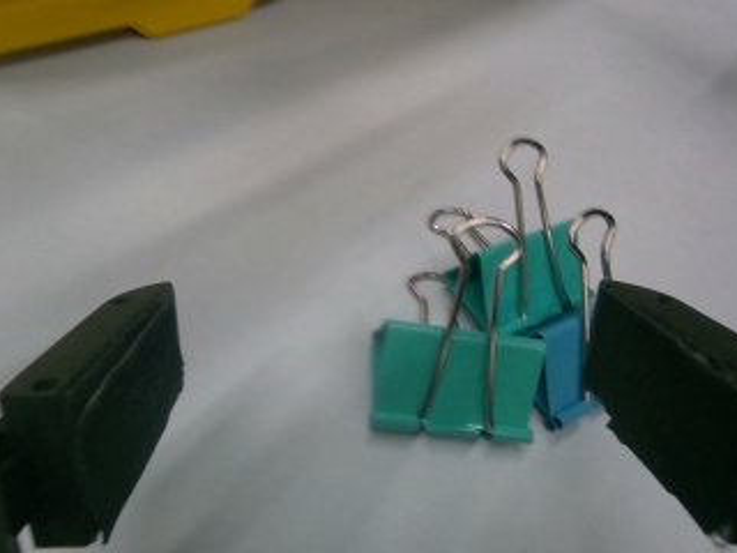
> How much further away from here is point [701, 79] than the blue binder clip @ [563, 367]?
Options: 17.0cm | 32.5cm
17.0cm
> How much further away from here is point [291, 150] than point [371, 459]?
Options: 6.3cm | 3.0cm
6.3cm
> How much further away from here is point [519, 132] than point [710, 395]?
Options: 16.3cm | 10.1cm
16.3cm
